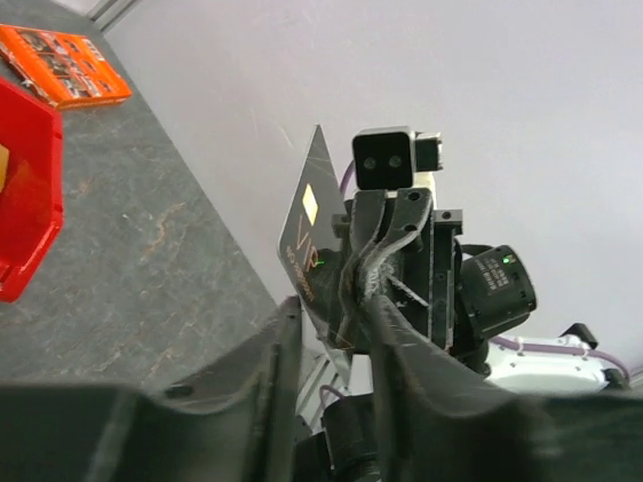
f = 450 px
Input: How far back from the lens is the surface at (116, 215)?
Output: Around 0.542 meters.
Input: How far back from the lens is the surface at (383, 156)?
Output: Around 0.312 meters.
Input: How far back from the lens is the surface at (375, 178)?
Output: Around 0.320 meters.
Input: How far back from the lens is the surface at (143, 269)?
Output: Around 0.530 meters.
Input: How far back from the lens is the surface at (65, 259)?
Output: Around 0.439 meters.
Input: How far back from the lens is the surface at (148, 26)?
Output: Around 0.816 meters.
